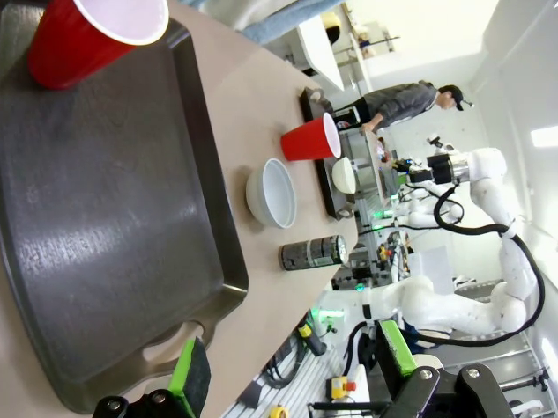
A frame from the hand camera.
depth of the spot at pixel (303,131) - 60.6 centimetres.
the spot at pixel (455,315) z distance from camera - 85.8 centimetres.
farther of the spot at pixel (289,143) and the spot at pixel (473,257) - The spot at pixel (473,257).
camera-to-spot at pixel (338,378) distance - 104.6 centimetres.
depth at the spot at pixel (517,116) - 292.6 centimetres.
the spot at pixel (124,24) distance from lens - 21.9 centimetres.
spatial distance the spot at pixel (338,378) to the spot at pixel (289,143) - 88.4 centimetres.
